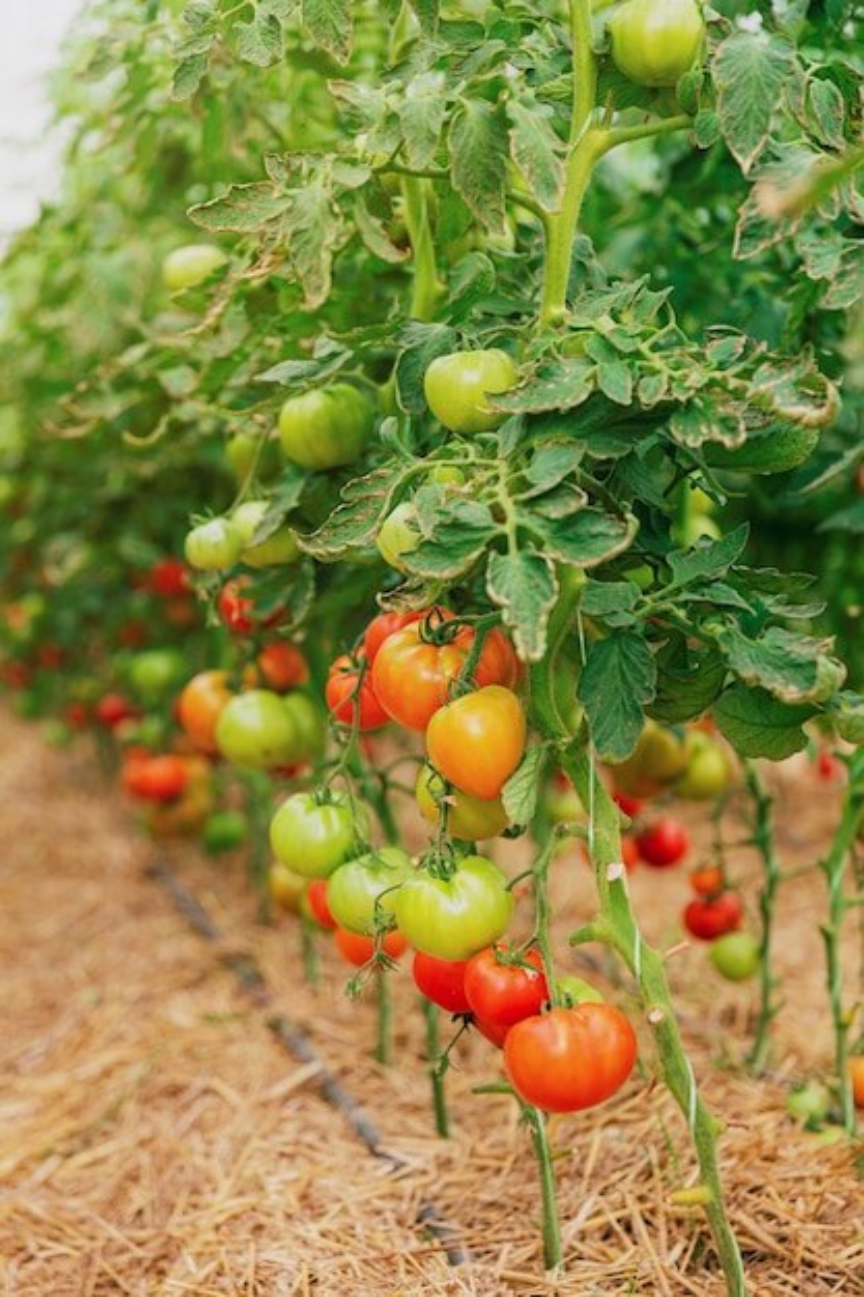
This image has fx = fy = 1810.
Query: What depth does the camera see the red ripe tomato at (436, 668) at, in cm? A rough figure will do. Format: JSON
Result: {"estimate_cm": 104}
Query: How long is the green leaf at (751, 88), measured along its longest visible side, in cm? A rough figure will do. Format: JSON
Result: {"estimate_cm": 7}
Query: I want the one farther from the camera, the green tomato at (454, 908) or the black irrigation hose at (301, 1051). Format: JSON
Result: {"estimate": "black irrigation hose"}
Query: width of the green tomato at (454, 908), in cm? A rough figure will do. Format: JSON
Result: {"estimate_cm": 7}
